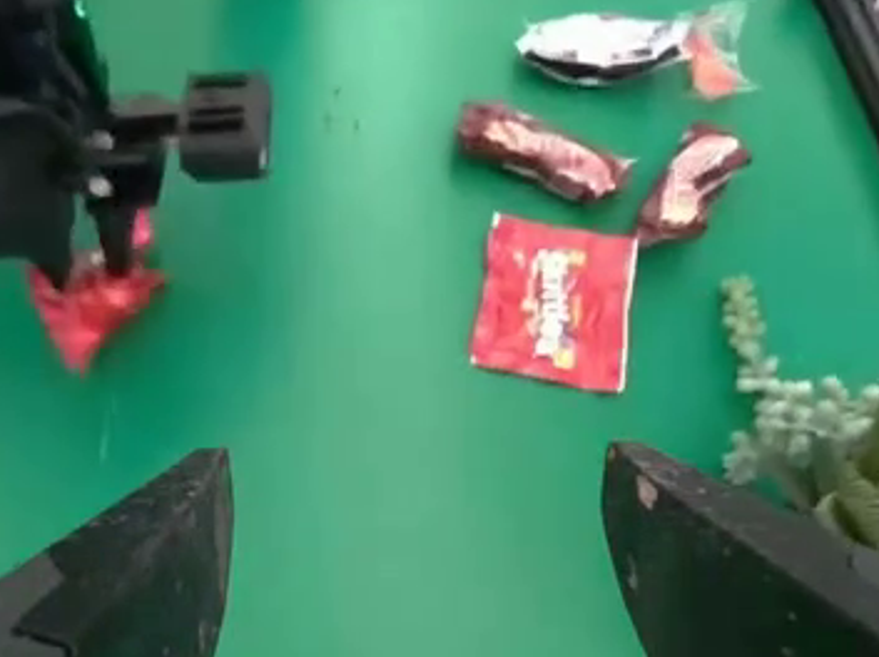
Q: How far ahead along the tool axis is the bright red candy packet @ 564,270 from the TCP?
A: 296 mm ahead.
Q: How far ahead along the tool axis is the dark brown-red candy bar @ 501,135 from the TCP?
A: 345 mm ahead.
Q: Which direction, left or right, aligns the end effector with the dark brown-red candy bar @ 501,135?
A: Right.
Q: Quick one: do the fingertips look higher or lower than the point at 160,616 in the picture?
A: The fingertips are higher in the picture.
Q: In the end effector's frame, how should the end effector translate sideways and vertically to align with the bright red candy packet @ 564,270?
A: Move 102 mm right and 46 mm down.
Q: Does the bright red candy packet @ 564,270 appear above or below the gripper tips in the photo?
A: In the photo, the bright red candy packet @ 564,270 is above the gripper tips.
